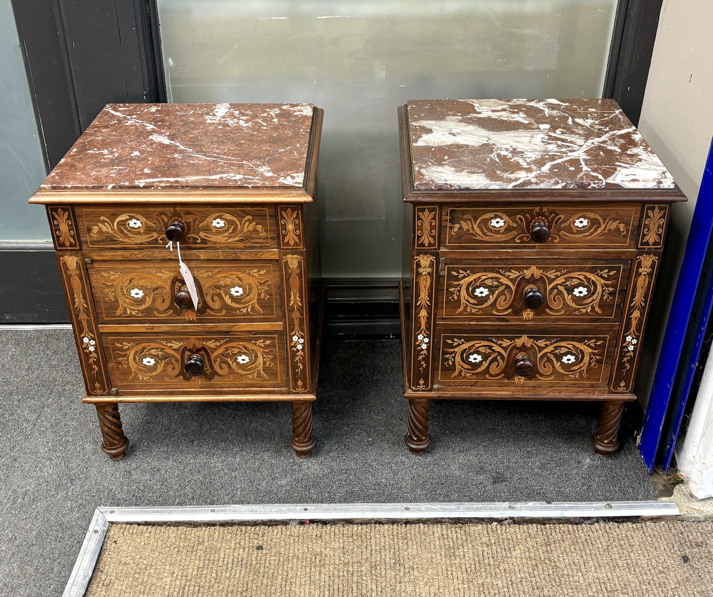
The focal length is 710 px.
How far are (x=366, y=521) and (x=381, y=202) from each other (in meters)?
0.99

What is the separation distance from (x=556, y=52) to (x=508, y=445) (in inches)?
43.8

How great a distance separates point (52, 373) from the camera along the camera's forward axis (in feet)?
7.20

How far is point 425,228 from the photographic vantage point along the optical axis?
5.04 feet

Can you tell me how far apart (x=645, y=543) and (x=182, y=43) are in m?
1.77

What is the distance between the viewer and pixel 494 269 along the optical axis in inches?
62.6

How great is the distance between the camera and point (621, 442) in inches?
75.6

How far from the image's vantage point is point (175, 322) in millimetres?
1668

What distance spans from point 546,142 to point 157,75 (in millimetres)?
1103

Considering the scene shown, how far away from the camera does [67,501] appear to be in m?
1.77

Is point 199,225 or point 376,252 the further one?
point 376,252

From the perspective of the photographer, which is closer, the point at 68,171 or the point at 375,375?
the point at 68,171

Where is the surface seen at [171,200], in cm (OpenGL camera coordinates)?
(-38, 20, -147)

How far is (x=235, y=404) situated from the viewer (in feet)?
6.83

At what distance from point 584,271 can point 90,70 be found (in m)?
1.42

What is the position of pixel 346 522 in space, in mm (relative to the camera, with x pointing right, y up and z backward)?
(-24, -537, -1704)

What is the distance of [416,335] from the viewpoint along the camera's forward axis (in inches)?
66.3

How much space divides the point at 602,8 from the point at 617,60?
147 millimetres

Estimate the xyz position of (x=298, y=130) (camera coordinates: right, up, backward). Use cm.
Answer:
(-14, 41, -173)

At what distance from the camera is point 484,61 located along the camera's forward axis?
204 cm

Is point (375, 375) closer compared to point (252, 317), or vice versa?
point (252, 317)
